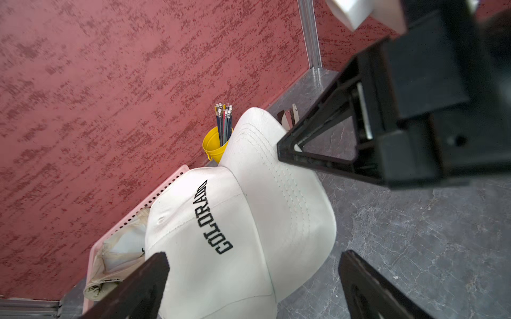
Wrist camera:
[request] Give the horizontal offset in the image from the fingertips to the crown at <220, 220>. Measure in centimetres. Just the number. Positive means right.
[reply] -3.1
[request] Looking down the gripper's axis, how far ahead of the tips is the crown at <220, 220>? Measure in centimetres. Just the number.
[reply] 6.4
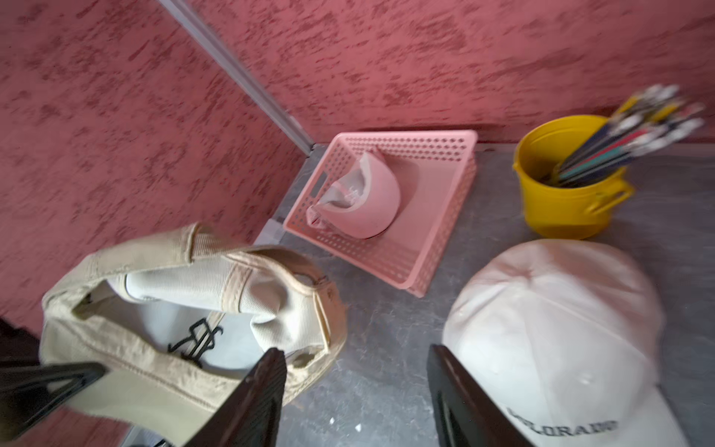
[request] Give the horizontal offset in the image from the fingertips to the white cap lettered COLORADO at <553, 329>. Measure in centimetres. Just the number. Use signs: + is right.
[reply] 16.4
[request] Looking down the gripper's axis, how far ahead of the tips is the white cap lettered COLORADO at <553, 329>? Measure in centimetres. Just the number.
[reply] 8.5
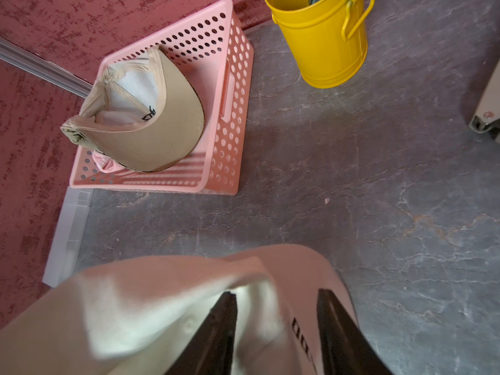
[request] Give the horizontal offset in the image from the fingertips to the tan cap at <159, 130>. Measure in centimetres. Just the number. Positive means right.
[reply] -20.2
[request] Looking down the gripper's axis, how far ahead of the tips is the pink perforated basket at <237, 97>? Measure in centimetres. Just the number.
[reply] 26.7
